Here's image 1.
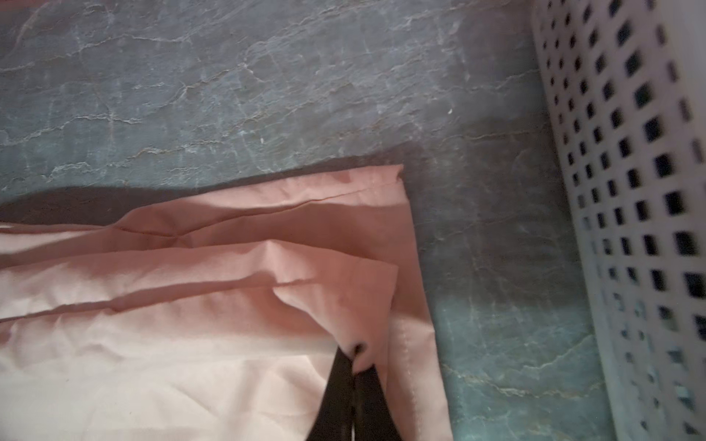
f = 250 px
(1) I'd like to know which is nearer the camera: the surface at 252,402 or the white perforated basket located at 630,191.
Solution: the white perforated basket located at 630,191
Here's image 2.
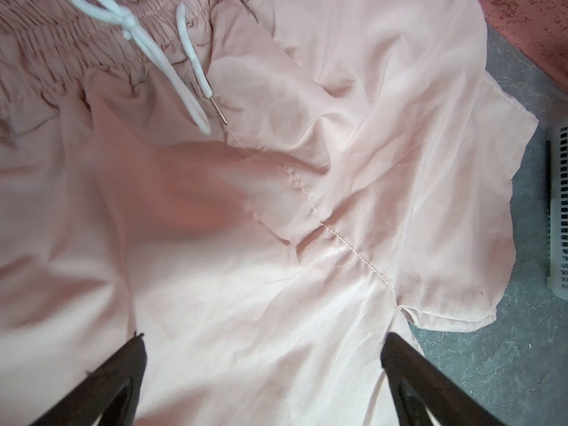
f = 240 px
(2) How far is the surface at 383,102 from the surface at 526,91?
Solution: 0.357 m
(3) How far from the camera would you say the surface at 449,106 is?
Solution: 0.272 m
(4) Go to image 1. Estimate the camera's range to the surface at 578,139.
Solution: 0.117 m
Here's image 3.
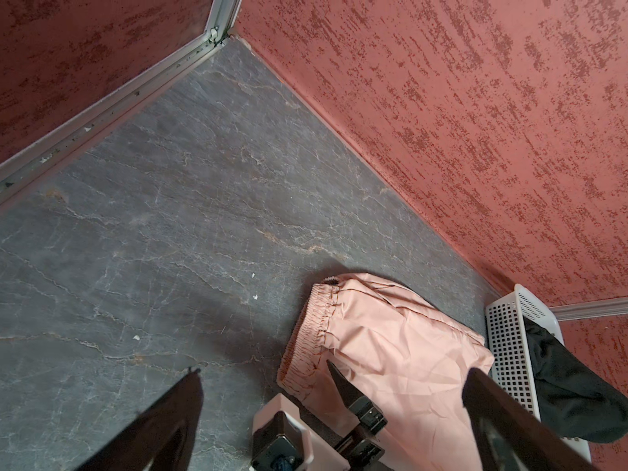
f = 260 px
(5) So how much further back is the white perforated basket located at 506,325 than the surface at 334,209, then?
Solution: 0.117 m
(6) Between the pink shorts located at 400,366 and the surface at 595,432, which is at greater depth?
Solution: the surface at 595,432
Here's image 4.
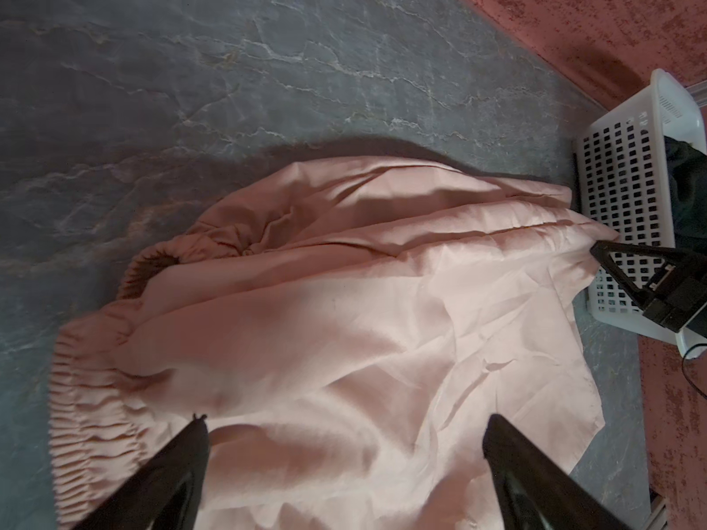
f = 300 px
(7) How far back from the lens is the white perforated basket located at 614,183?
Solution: 0.427 m
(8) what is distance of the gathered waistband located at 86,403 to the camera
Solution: 0.136 m
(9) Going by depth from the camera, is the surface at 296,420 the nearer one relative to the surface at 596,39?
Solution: yep
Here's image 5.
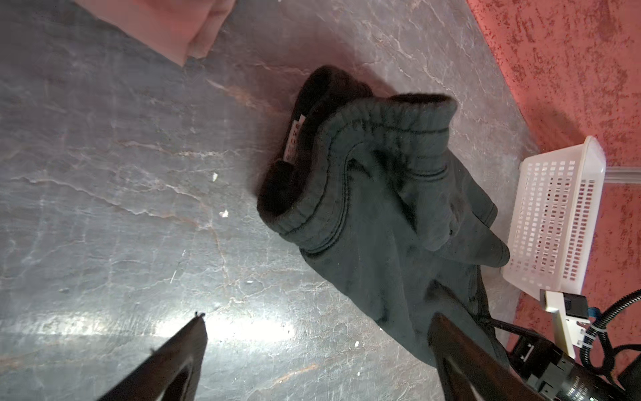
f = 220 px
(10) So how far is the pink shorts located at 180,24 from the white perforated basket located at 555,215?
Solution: 0.668 m
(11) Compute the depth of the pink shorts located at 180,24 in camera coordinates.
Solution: 0.132 m
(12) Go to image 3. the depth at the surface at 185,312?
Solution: 0.328 m
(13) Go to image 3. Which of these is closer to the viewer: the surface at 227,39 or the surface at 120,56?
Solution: the surface at 120,56
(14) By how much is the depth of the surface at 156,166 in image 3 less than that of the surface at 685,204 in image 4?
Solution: 0.073 m
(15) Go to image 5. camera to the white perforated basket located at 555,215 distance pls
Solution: 0.461 m
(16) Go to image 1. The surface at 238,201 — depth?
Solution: 0.167 m
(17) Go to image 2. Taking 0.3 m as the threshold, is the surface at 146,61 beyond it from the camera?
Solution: nope
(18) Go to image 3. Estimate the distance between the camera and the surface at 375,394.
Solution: 0.398 m
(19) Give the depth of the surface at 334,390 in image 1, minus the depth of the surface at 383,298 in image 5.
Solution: -0.190 m
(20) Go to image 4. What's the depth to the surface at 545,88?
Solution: 0.448 m
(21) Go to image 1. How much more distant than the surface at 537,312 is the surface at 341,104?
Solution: 0.038 m
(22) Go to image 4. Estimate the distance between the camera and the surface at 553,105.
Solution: 0.457 m
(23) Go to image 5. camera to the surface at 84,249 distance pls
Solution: 0.143 m
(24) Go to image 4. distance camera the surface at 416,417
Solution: 0.212 m
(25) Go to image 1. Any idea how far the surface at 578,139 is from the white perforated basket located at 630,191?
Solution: 0.040 m
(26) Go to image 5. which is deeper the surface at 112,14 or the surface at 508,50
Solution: the surface at 508,50
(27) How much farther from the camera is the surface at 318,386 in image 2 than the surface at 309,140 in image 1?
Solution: 0.040 m
